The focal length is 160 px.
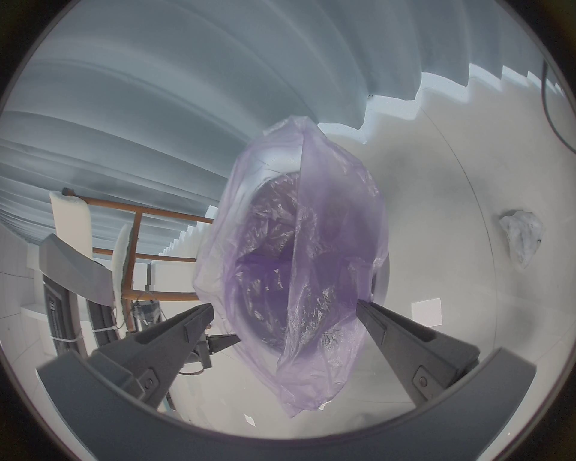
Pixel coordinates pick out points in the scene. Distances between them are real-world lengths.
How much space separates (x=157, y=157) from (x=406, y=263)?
772 millimetres

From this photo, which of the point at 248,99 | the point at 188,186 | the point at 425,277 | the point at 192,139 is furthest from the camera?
the point at 188,186

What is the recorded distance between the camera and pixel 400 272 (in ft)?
0.92

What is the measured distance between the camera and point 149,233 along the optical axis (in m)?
0.96

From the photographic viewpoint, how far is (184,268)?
3.239 ft

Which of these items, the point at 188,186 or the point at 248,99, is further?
the point at 188,186

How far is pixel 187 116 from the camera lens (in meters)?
0.33

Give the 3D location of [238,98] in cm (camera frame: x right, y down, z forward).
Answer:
(-10.9, -29.7, 27.8)

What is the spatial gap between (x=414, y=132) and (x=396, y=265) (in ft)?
1.06

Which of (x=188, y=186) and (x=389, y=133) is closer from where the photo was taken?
(x=389, y=133)

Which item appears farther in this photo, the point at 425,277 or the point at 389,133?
the point at 389,133

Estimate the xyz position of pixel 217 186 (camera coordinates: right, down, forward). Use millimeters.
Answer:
(-296, -186, 610)

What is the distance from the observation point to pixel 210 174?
56.5 centimetres

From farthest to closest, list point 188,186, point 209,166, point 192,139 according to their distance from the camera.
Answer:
point 188,186, point 209,166, point 192,139

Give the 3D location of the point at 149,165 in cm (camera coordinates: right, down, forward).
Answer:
(-46.6, -21.8, 39.8)

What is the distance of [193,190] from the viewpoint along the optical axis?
0.56m

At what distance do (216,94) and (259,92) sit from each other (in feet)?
0.33

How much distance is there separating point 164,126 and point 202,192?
320mm

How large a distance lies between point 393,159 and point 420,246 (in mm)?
210

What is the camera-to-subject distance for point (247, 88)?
0.27 m

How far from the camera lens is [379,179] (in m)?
0.33

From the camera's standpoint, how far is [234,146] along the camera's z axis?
46.0cm

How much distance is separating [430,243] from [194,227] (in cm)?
119.3
